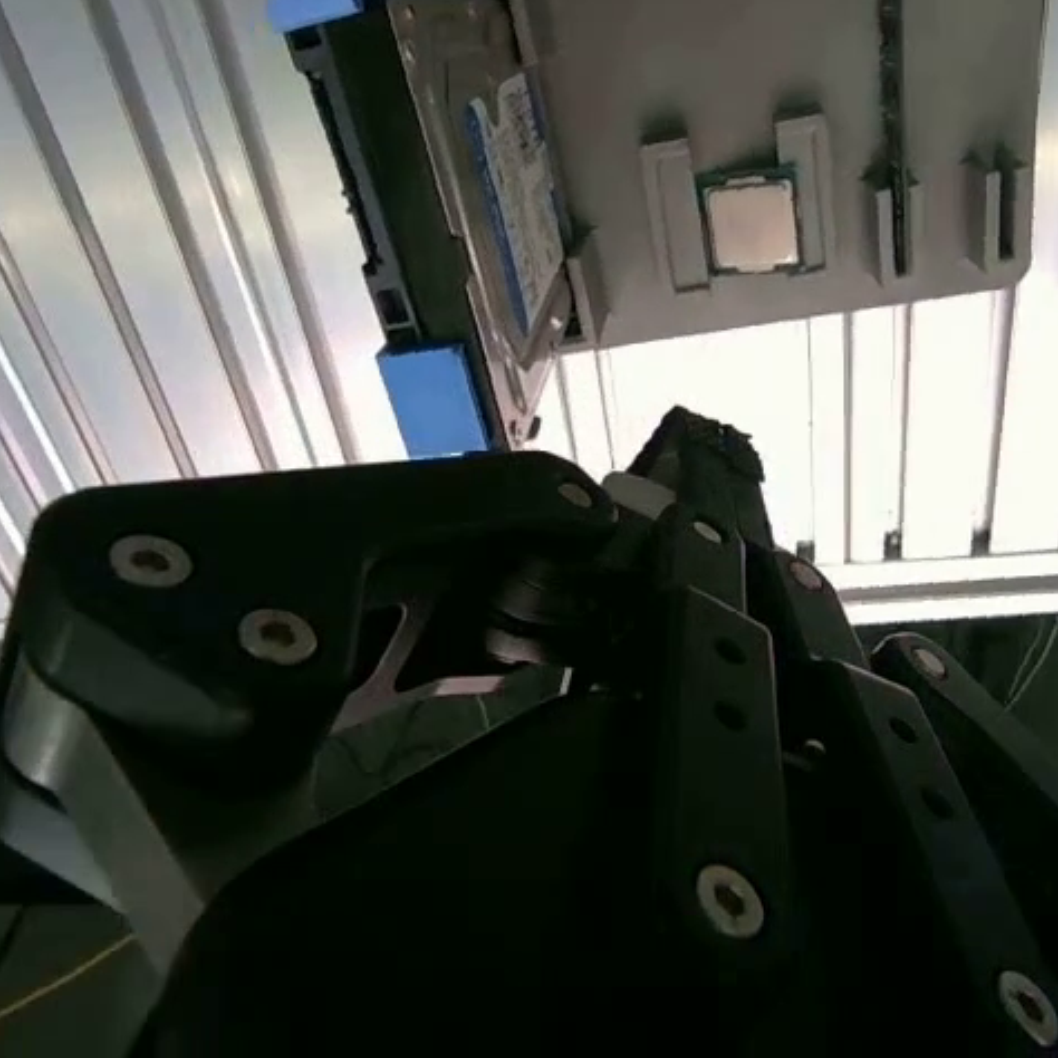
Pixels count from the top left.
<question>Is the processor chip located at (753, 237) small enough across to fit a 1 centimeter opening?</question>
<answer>no</answer>
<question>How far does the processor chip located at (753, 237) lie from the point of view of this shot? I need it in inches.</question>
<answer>It's roughly 12.6 inches from the lens.</answer>
